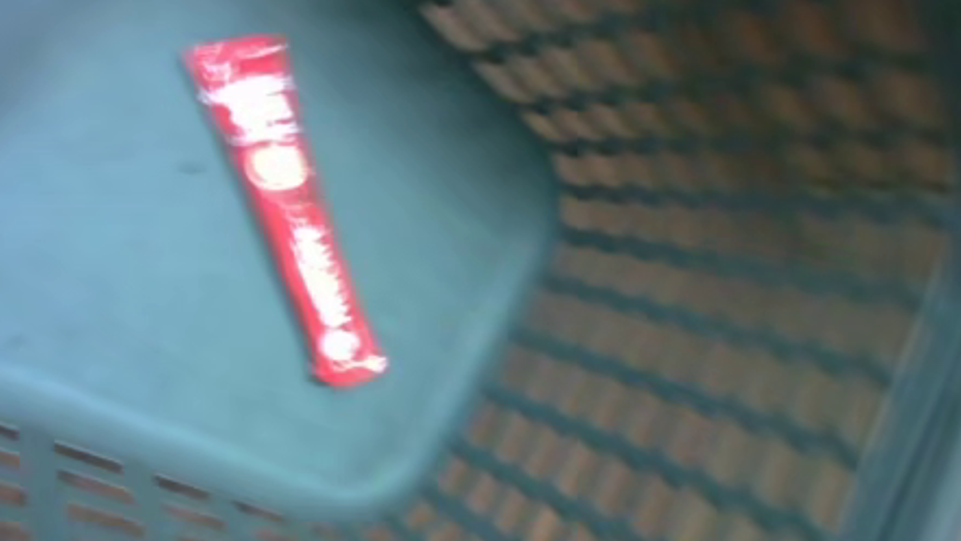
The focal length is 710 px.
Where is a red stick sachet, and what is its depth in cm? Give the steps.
Location: (240, 70)
Edge pixels: (232, 39), (343, 386)
Span in the image = sqrt((343 - 232)**2 + (386 - 39)**2) = 364 px
Actual span ~ 15.2 cm
Depth = focal length * actual span / span in the image = 710 * 15.2 / 364 = 29.6 cm
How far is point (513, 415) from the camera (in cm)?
36.8
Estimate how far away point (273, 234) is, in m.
0.30
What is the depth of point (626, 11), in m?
0.27
